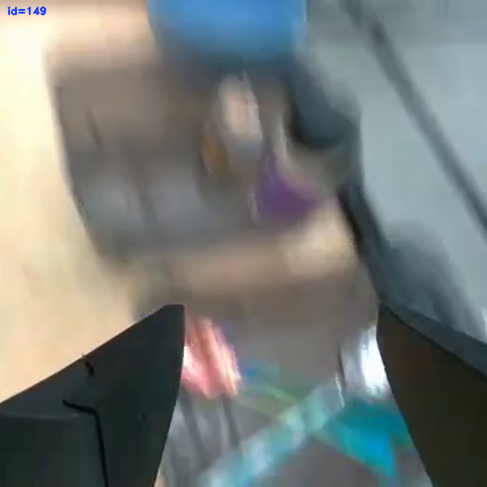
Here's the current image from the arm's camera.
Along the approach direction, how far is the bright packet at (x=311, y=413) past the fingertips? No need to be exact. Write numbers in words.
one hundred thirty-six millimetres

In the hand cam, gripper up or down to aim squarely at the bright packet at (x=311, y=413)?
down

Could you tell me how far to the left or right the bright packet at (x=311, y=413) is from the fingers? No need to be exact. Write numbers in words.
thirty-eight millimetres right

